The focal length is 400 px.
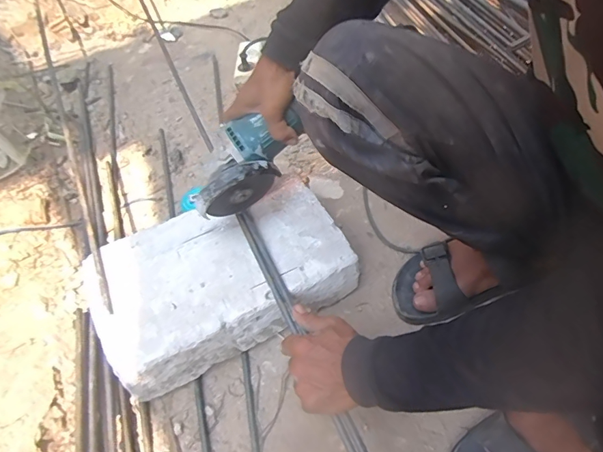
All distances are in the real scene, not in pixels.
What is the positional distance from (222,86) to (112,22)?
0.488 meters

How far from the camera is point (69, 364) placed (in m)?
0.609

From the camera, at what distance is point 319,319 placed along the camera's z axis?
18.30 inches

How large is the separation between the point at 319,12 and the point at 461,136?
0.739 ft

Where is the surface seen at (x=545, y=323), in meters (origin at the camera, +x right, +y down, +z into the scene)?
(0.150, 0.060, 0.224)

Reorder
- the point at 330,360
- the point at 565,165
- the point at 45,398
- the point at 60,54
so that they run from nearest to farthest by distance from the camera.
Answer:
the point at 565,165 → the point at 330,360 → the point at 45,398 → the point at 60,54

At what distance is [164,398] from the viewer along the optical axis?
0.572 m

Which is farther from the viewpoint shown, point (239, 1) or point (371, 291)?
point (239, 1)

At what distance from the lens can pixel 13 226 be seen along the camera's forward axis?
758mm

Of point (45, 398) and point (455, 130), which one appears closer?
point (455, 130)

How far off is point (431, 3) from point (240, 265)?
714 millimetres

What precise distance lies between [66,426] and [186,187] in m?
0.415

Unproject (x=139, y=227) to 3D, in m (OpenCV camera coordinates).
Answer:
(-0.277, 0.002, 0.762)

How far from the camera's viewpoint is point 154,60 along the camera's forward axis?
1.096 meters

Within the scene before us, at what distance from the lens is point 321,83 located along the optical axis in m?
0.313

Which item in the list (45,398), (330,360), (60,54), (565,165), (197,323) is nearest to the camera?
(565,165)

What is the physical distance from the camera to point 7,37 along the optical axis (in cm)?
117.7

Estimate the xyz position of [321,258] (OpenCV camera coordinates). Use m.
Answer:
(0.031, 0.043, 0.536)

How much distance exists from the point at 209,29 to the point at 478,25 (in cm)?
72.3

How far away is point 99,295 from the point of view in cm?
54.1

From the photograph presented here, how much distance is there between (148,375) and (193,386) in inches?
3.34

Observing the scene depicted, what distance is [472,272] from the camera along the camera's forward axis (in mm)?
525

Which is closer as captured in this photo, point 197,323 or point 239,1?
point 197,323
